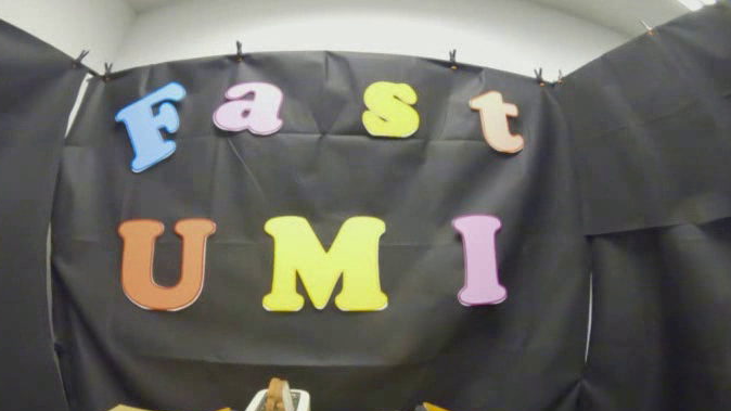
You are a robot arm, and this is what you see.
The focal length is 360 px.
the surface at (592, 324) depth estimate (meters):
0.974
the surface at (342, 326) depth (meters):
0.887
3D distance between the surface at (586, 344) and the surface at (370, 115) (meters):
1.135
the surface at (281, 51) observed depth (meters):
1.198
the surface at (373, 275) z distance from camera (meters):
0.949
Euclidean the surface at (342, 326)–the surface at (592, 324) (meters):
0.862
